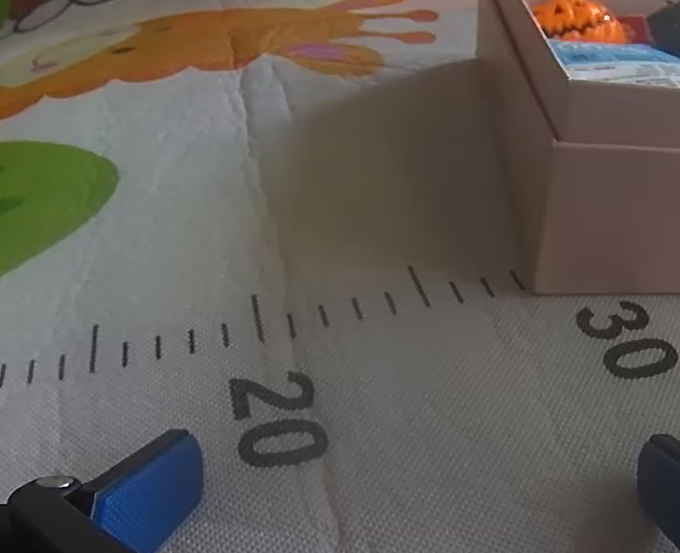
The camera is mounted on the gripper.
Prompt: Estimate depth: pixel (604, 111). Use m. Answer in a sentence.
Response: In camera coordinates, pixel (604, 111) has a depth of 0.159 m.

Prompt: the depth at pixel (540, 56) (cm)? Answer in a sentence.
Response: Measured from the camera, pixel (540, 56) is 18.2 cm away.

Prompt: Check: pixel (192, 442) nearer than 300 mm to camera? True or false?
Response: True.

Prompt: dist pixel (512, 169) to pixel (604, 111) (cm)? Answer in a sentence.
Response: Measured point to point, pixel (512, 169) and pixel (604, 111) are 7.2 cm apart.

